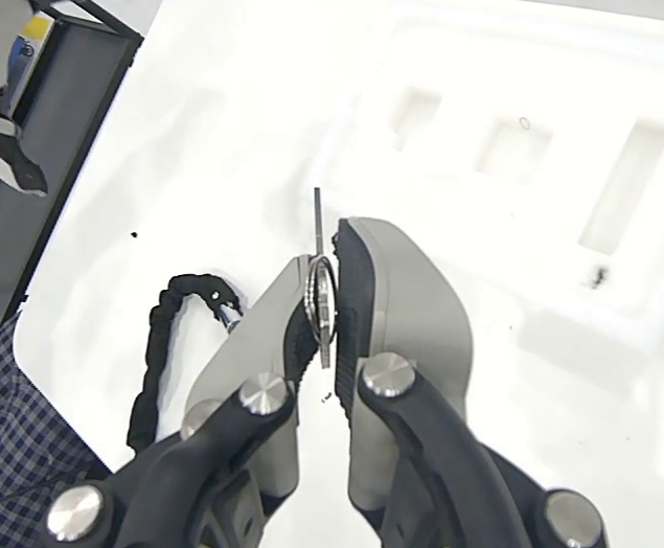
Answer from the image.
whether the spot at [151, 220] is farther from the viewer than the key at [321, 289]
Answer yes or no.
Yes.

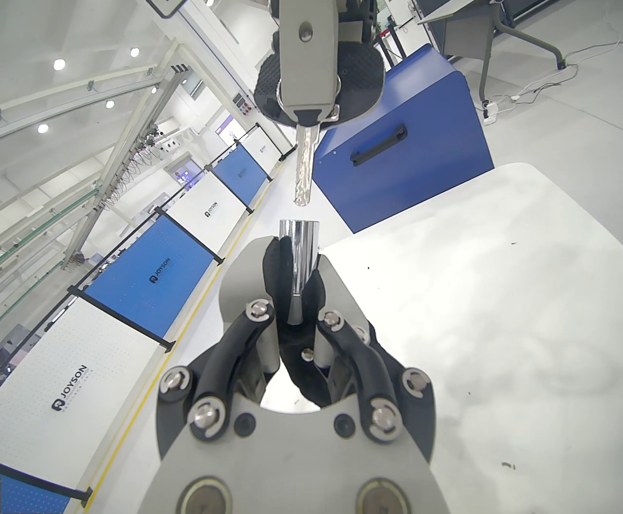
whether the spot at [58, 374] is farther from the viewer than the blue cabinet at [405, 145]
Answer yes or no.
Yes.

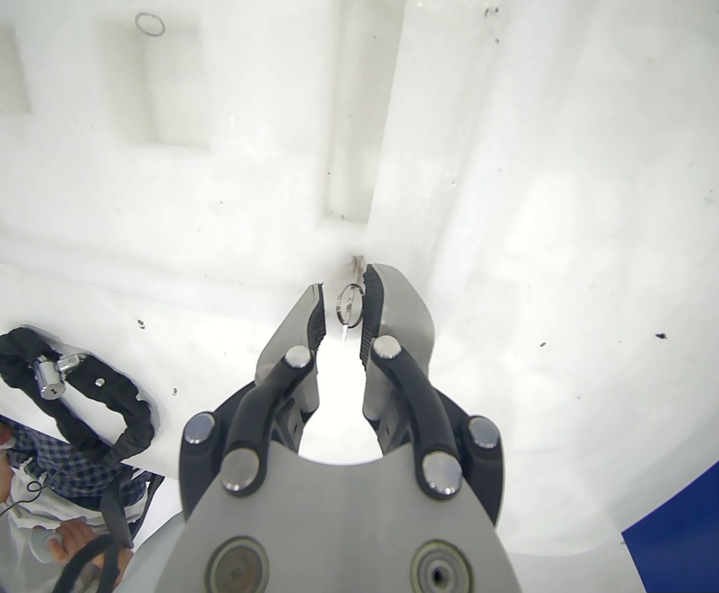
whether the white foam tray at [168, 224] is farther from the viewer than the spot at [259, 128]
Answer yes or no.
Yes.

